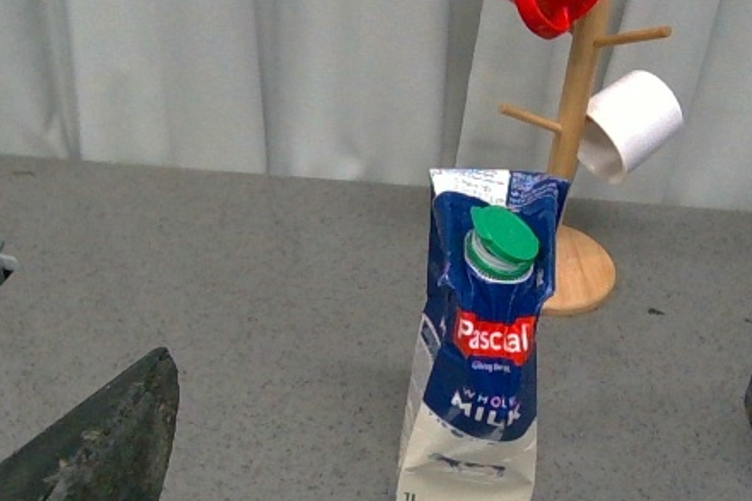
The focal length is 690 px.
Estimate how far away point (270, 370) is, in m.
0.487
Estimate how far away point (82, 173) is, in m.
0.705
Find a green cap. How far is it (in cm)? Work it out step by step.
Location: (503, 247)
Endpoints: (466, 238), (539, 248)
Size in the image = sqrt((539 - 466)^2 + (248 - 238)^2) = 74 px
Actual size: about 3.1 cm
Distance from the camera = focal length * actual size / size in the image = 690 * 3.1 / 74 = 28.9 cm
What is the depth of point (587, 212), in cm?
70.0
